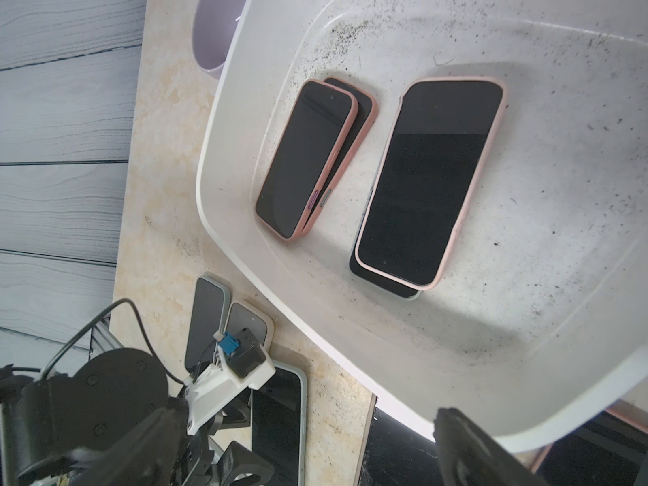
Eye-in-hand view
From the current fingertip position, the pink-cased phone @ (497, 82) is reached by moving 13.6 cm right, 10.5 cm up and 16.8 cm forward.
